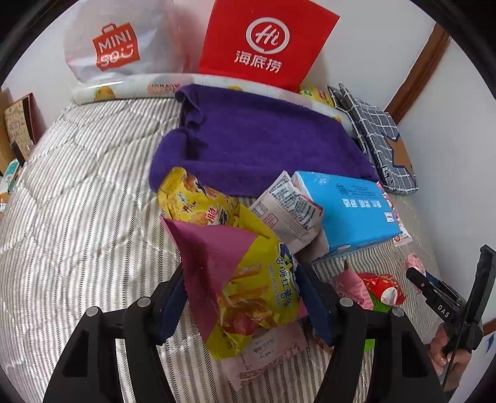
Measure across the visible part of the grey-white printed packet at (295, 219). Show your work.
Actual span ≈ 6.3 cm
Opposite edges: (266, 189), (314, 238)
Apparent span = √((314 − 266)² + (238 − 189)²) = 69 px
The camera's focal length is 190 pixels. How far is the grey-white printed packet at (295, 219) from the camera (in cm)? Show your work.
Distance = focal length × actual span / apparent span = 190 × 6.3 / 69 = 17.3 cm
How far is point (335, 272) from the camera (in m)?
0.198
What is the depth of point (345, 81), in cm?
42.8
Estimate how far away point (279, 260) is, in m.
0.101
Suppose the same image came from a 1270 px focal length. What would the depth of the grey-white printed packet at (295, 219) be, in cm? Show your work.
Distance = focal length × actual span / apparent span = 1270 × 6.3 / 69 = 116.0 cm
